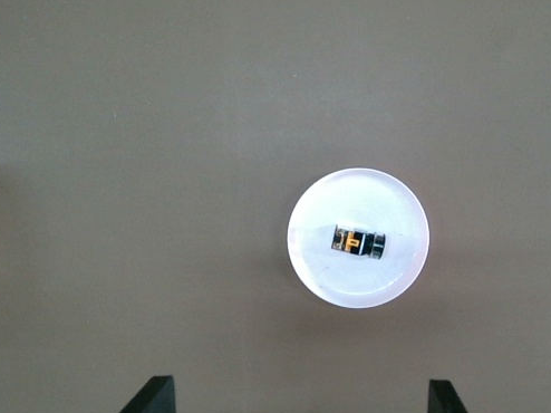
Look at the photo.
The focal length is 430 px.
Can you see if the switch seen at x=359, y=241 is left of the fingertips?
no
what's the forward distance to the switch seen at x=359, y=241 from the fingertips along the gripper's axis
Still 391 mm.
